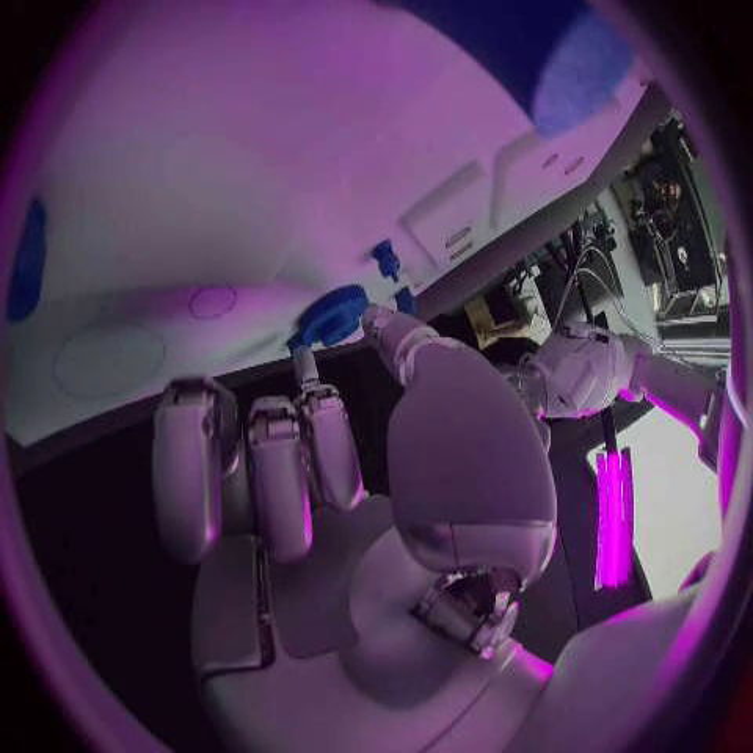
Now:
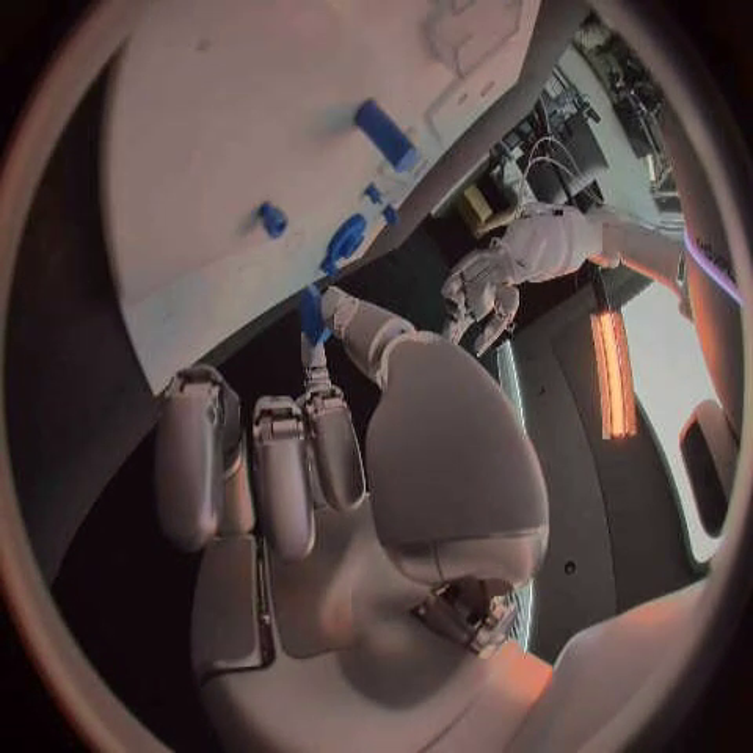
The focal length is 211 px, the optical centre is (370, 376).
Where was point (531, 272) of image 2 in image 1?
[574, 414]
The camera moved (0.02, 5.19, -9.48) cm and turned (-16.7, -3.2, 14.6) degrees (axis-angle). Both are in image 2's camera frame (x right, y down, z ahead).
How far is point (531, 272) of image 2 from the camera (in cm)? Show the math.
In image 1: (574, 414)
Lens distortion: too large to triangulate
Estimated depth: about 25.8 cm
